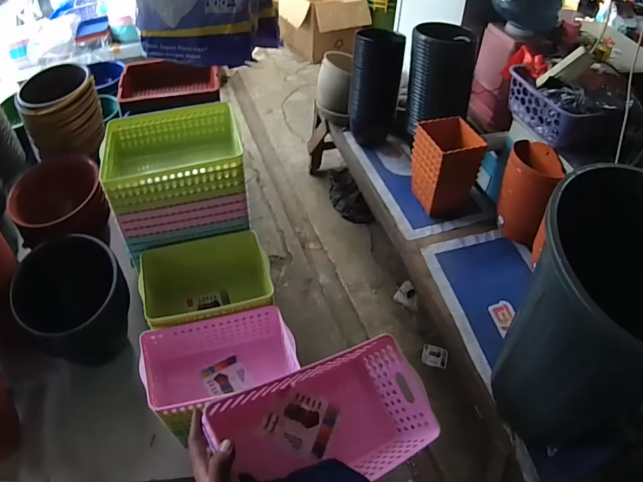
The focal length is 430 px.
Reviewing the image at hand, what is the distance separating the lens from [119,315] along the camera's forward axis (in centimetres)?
104.1

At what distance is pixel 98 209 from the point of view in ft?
3.745

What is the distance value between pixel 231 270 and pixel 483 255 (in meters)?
0.878

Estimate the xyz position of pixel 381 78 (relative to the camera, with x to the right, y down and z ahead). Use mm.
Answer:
(233, -620, 1561)

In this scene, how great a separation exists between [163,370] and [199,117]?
21.62 inches

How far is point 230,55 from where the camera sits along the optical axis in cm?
48.6

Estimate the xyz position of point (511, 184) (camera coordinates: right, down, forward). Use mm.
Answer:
(582, -160, 1220)

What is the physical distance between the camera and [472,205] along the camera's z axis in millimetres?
1501

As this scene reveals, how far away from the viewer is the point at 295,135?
2586mm

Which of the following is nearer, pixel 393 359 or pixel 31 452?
pixel 393 359

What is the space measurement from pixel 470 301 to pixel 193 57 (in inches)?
43.38

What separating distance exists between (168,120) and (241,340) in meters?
0.500

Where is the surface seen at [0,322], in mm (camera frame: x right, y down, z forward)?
(-911, 264, 972)

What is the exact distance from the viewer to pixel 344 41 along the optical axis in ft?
10.064

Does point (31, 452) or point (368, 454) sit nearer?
point (368, 454)

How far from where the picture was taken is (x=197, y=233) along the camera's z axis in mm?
893

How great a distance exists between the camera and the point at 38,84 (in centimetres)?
106.9

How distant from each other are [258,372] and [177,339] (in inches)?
6.88

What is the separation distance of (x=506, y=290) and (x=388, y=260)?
775mm

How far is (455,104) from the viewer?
1403 mm
